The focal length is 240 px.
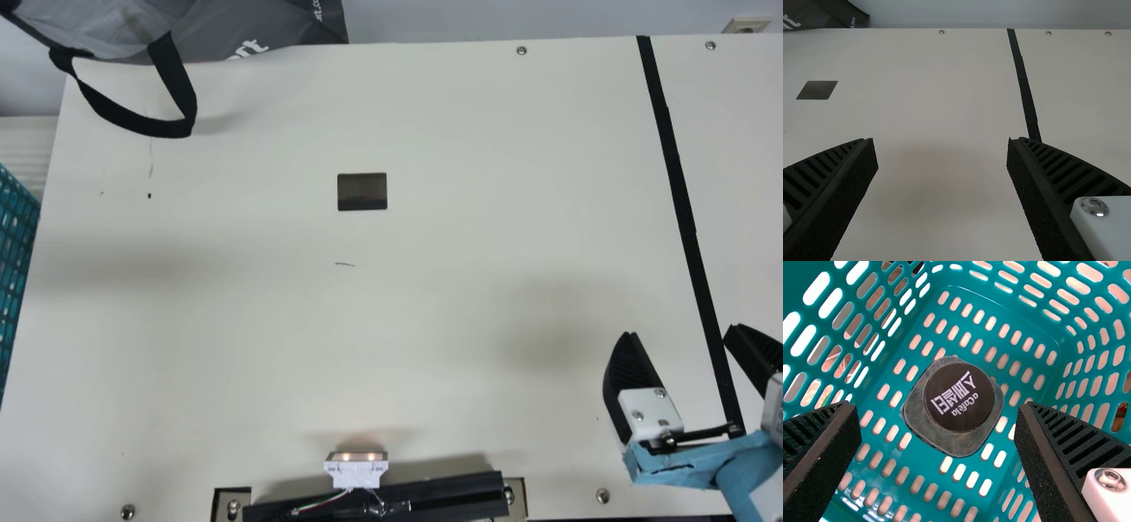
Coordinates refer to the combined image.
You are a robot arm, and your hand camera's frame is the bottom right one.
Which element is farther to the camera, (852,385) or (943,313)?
(943,313)

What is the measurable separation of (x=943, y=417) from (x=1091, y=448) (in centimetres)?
7.0

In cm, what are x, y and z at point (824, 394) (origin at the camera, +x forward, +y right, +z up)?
(22.4, -12.4, -0.3)

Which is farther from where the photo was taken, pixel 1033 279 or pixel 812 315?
pixel 1033 279

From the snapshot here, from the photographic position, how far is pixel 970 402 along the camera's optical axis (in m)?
0.13

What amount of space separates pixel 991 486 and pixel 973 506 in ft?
0.10

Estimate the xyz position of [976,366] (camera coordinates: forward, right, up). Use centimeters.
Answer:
(13.3, 1.0, 1.4)

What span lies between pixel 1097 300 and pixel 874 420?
27.6cm

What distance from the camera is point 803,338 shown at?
17.0 cm

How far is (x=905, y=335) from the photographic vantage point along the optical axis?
11.91 inches

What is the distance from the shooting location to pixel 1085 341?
27.3 centimetres

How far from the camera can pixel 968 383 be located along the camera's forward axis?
13.1 centimetres

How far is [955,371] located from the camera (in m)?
0.13

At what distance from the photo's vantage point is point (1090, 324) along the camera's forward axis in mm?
262

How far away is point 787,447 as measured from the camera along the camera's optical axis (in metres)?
0.08

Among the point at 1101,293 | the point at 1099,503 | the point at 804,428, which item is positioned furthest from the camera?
the point at 1101,293

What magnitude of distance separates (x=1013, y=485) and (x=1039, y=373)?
141 mm

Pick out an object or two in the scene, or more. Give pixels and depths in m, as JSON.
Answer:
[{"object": "black-capped bottle", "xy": [955, 404], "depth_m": 0.129}]
